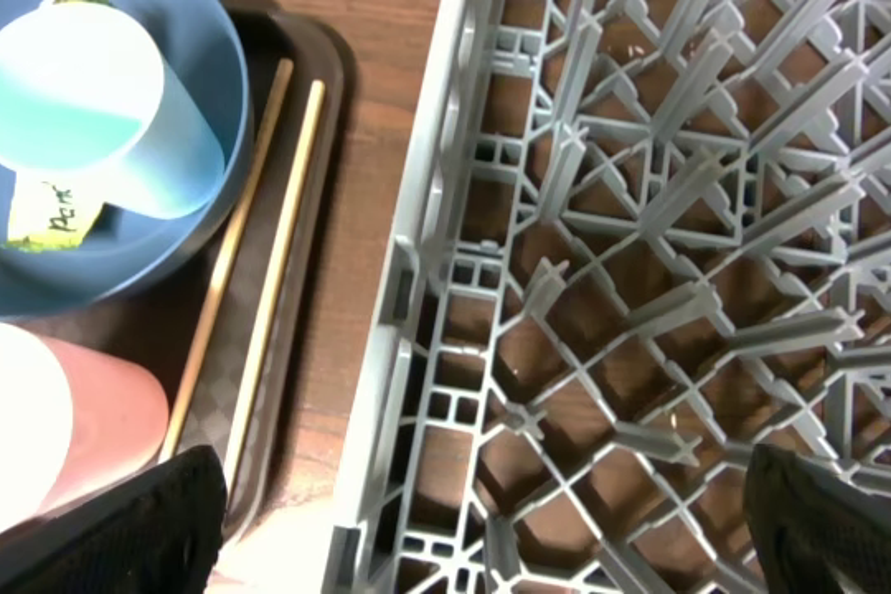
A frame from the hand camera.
<question>Pushing the dark blue plate seen at (10, 282) rightward: does that bring it nearer the image centre?</question>
<answer>yes</answer>
<question>Seen from the camera, to align the gripper with the cup seen at (88, 121), should I move the gripper left or right?</question>
<answer>left</answer>
